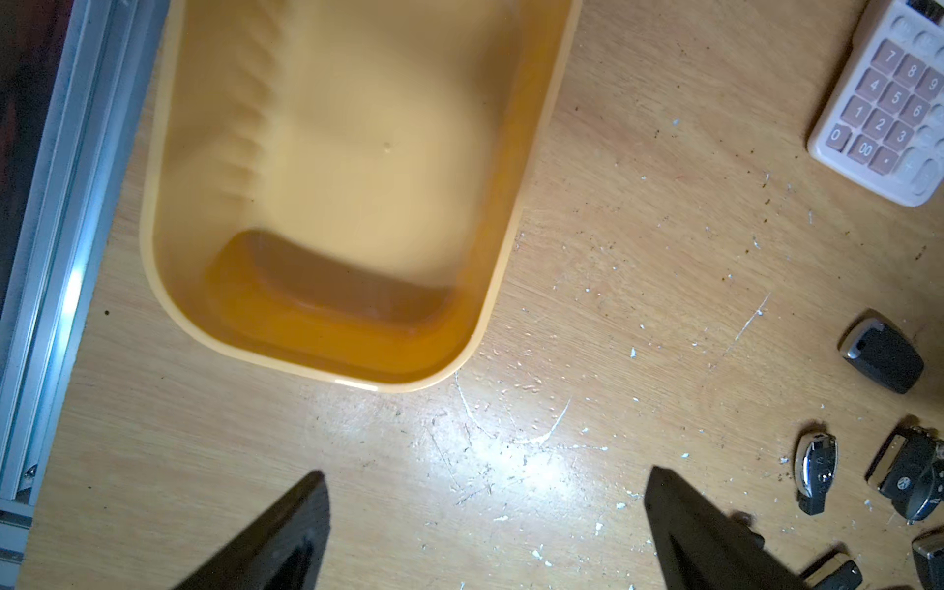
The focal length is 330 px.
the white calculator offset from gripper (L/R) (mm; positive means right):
293
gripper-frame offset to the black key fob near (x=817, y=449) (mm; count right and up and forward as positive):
(306, -164, 149)
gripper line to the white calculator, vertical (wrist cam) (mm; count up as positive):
77
